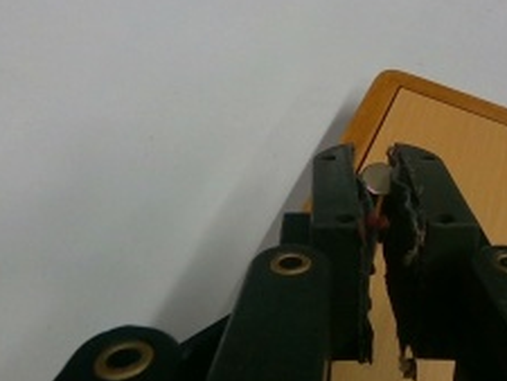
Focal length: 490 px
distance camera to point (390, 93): 16 cm
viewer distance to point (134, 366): 6 cm
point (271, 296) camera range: 6 cm
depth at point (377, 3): 23 cm
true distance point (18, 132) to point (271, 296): 13 cm
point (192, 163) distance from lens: 16 cm
